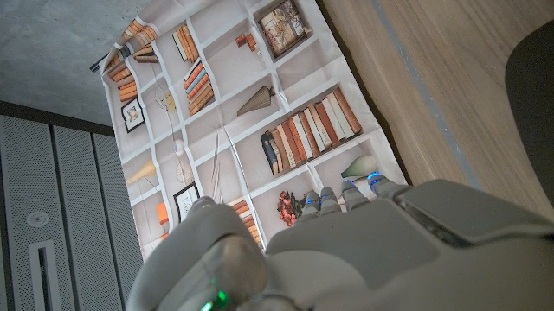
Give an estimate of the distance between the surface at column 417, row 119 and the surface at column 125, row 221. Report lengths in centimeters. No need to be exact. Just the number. 162
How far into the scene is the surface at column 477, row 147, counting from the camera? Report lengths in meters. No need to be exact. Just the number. 0.22
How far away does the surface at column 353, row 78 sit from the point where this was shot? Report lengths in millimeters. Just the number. 498
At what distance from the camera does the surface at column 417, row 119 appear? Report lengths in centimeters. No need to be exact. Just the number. 32
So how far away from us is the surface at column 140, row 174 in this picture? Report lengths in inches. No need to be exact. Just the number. 28
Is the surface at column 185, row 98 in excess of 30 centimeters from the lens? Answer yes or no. Yes
